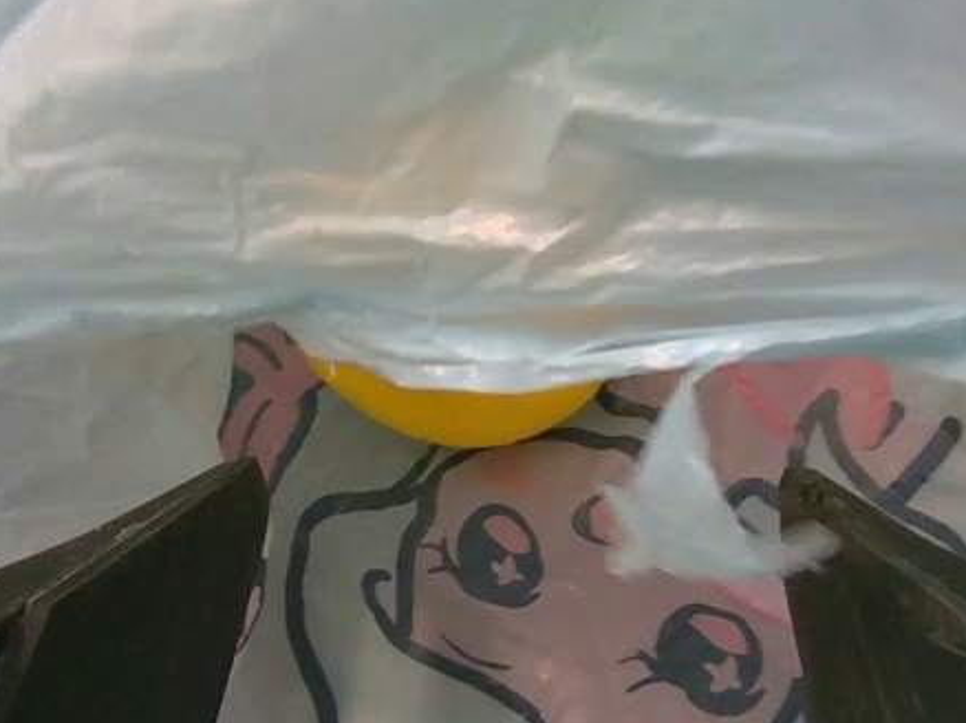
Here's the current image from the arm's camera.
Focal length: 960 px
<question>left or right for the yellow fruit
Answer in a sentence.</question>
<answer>To line up with the yellow fruit, the gripper must shift left.</answer>
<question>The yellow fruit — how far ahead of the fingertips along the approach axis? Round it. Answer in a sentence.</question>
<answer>For the fingertips to be even with the yellow fruit, the arm must advance 0.04 m.</answer>
